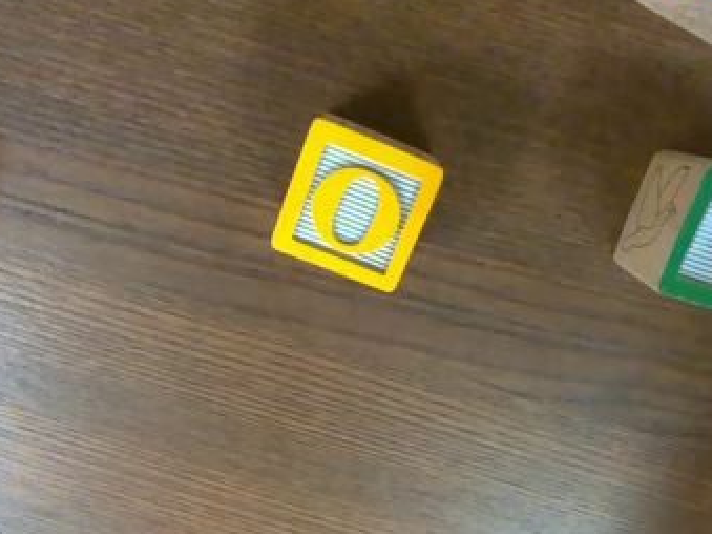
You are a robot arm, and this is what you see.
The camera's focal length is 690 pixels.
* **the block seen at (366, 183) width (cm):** 3.0
